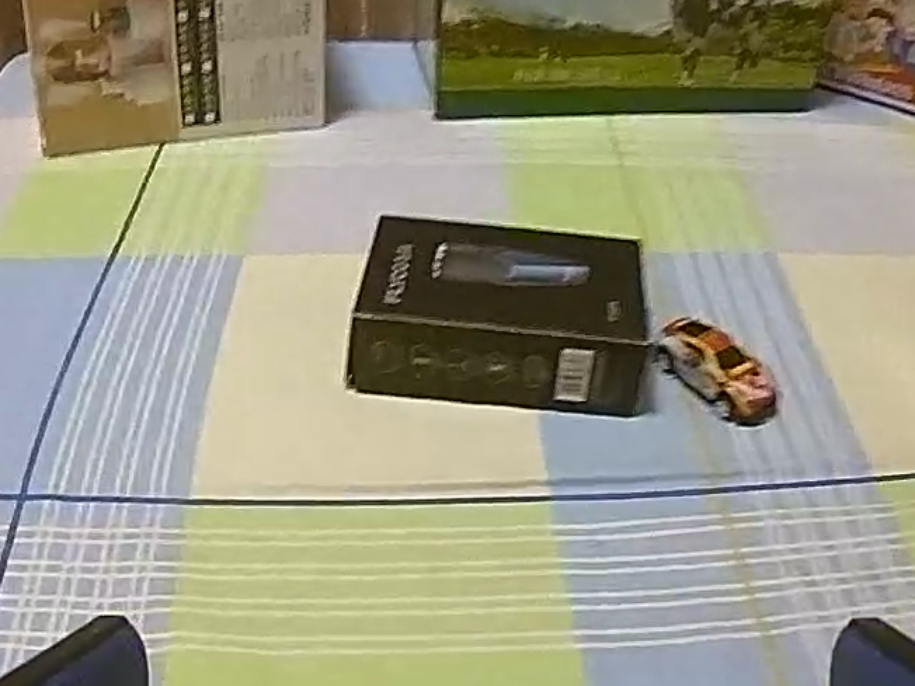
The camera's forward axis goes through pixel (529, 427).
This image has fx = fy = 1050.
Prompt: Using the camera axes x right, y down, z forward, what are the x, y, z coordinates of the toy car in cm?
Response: 9.4, -1.1, 47.1

